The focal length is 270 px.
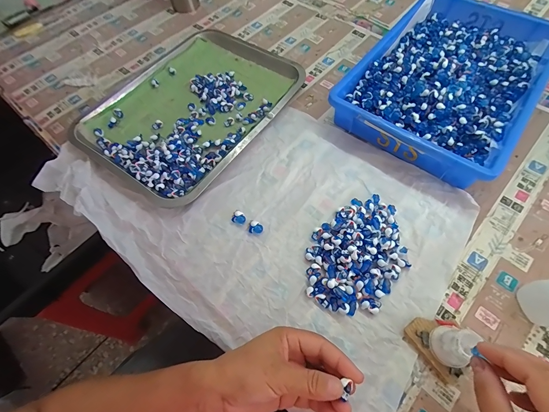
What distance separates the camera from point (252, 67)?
52.4 cm

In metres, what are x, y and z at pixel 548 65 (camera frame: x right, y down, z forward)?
(0.407, -0.209, 0.407)

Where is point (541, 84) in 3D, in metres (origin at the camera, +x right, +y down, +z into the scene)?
(0.382, -0.173, 0.391)

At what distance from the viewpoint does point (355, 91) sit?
0.431 metres

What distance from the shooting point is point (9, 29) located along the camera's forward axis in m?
0.652

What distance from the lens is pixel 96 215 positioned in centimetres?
38.7

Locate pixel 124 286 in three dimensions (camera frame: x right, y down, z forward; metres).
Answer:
(-0.580, 0.311, 1.058)

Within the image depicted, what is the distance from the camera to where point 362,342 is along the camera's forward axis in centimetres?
30.6

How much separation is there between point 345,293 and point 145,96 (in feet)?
1.529

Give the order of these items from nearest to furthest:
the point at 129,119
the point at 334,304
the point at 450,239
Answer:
1. the point at 334,304
2. the point at 450,239
3. the point at 129,119

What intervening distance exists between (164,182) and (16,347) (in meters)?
1.143

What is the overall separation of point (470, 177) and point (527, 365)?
22.8cm

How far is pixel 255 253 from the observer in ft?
1.182

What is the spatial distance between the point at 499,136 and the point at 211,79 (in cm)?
45.6

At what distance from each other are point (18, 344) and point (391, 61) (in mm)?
1475

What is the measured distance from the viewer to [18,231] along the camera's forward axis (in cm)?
65.9

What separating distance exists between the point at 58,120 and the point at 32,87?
12.5 centimetres

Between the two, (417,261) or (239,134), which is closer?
(417,261)

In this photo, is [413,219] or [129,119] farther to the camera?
[129,119]

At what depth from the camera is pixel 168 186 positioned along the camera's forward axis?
39.8 centimetres

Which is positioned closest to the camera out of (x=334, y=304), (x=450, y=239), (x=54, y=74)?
(x=334, y=304)

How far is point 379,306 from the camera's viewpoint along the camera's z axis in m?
0.317

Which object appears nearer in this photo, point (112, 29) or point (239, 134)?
point (239, 134)
